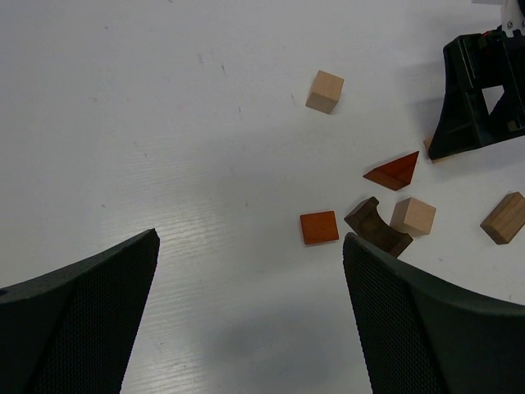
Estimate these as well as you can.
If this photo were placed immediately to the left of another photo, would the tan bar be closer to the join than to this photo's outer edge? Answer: yes
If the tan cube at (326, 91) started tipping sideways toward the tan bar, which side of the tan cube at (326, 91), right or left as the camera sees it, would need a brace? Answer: right
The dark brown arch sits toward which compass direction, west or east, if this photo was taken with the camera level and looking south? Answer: west
